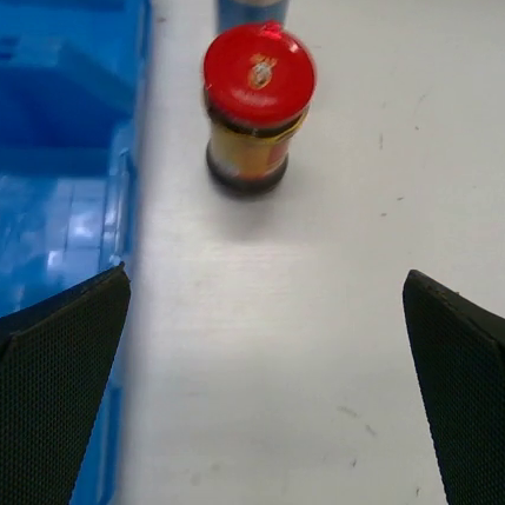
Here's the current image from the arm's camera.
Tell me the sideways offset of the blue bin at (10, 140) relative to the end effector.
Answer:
20.9 cm to the left
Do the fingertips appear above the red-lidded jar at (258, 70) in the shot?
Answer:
No
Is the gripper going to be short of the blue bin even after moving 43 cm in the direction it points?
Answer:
No
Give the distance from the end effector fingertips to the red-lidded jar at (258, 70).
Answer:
15.6 cm
